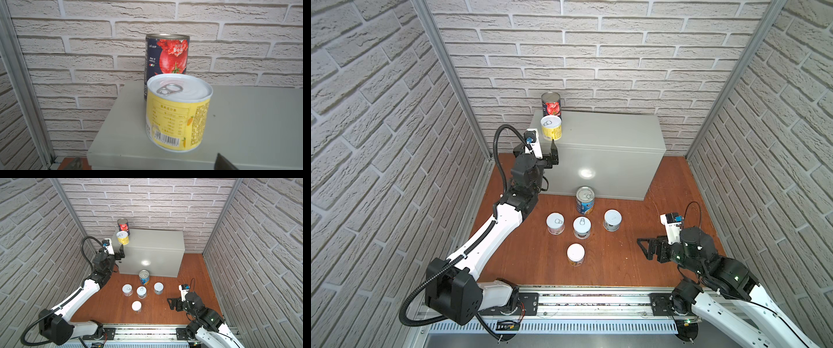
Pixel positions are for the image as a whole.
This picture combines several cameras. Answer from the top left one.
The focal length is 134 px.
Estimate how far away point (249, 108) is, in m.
0.238
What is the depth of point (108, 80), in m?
0.458
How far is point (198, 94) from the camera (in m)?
0.146
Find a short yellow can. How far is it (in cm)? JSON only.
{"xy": [177, 112], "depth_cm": 13.3}
